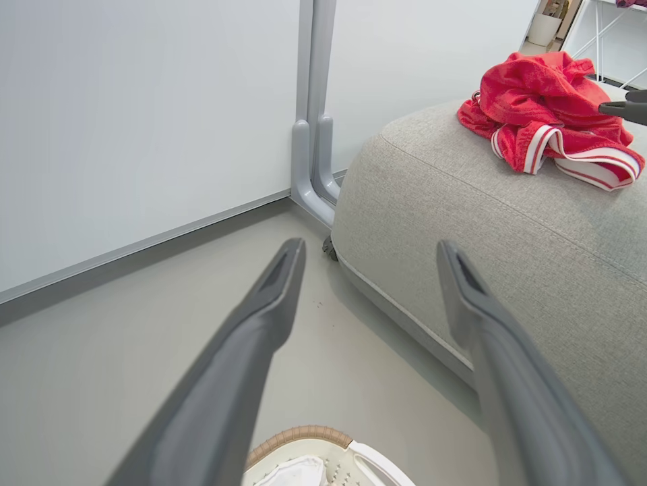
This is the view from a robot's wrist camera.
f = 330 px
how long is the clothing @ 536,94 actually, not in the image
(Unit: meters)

close to 0.20 meters

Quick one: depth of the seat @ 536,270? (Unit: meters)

The camera is 0.35 meters from the seat @ 536,270.

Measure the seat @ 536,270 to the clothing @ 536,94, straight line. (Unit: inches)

roughly 8 inches

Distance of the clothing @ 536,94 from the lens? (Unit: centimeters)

The clothing @ 536,94 sits about 37 centimeters away.

